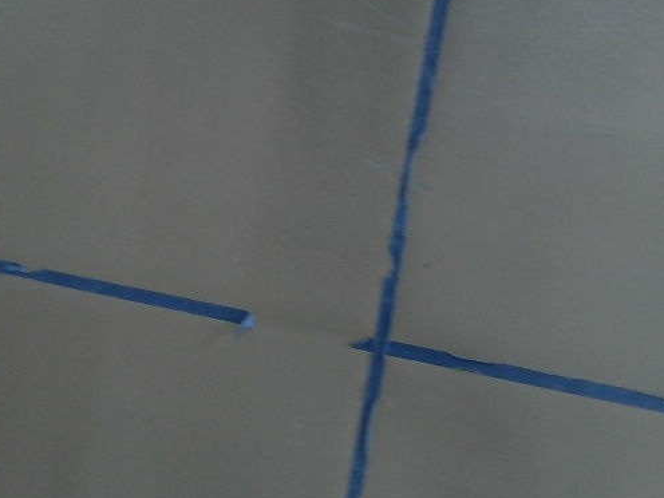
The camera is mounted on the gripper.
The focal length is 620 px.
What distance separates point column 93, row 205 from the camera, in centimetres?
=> 46.3 centimetres from the camera.
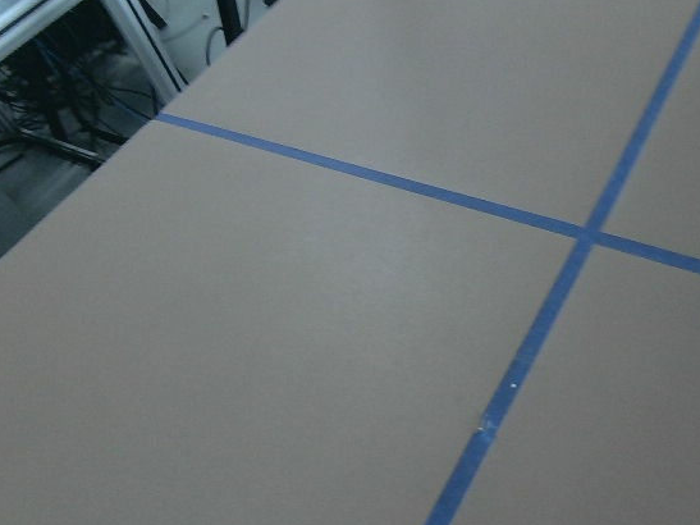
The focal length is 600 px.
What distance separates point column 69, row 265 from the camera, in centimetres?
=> 46.4 centimetres from the camera.
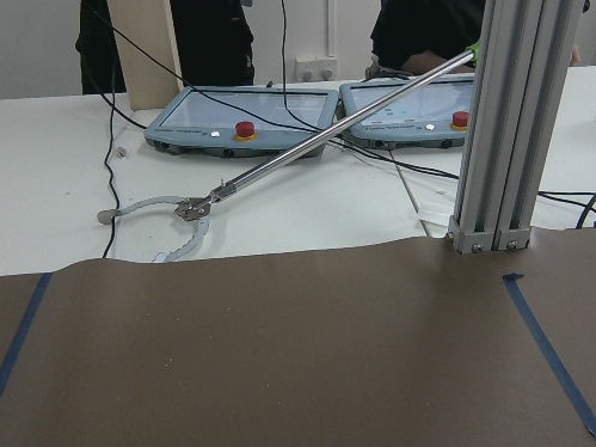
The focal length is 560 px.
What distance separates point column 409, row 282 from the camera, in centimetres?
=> 47.6 centimetres from the camera.
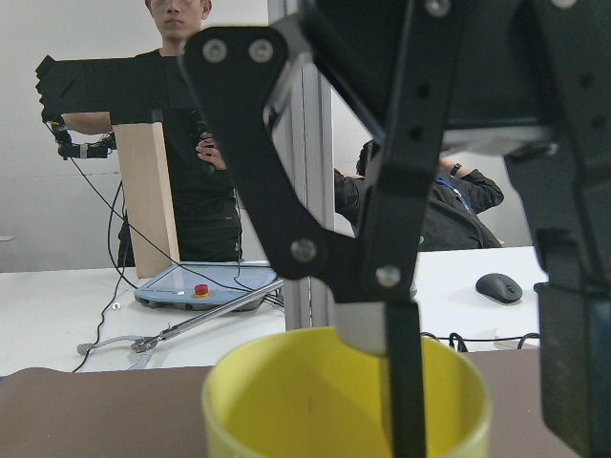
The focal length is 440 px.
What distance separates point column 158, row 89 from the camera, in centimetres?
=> 104.7 centimetres from the camera.
